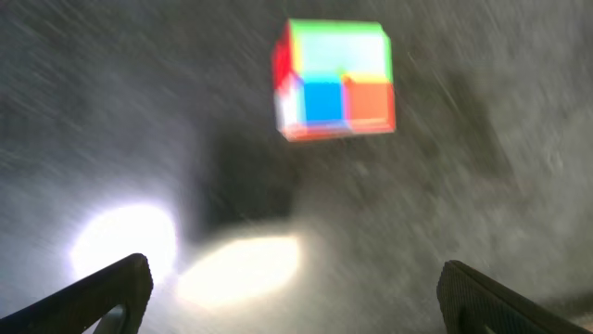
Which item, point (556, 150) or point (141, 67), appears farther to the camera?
point (556, 150)

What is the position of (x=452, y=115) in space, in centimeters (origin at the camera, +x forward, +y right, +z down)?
(23.3, 12.2, -4.2)

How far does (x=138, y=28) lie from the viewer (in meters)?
0.180

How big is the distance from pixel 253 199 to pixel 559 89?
0.274m

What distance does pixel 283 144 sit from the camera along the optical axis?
20.6 centimetres

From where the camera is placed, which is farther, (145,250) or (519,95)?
(519,95)

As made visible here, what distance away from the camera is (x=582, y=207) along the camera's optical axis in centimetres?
26.7

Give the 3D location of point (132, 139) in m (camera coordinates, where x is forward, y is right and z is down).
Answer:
(0.184, -0.099, -0.019)

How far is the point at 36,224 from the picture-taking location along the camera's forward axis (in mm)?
175

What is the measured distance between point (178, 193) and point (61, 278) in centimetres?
8.3

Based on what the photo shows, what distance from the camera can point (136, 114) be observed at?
0.605ft

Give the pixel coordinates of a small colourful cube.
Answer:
(335, 79)

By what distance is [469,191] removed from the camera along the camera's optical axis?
0.241 m

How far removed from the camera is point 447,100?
9.09 inches

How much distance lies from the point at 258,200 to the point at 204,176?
3.8cm

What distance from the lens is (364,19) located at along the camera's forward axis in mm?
211

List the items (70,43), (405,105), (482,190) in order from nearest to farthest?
(70,43), (405,105), (482,190)

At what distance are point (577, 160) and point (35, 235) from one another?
41.2 centimetres
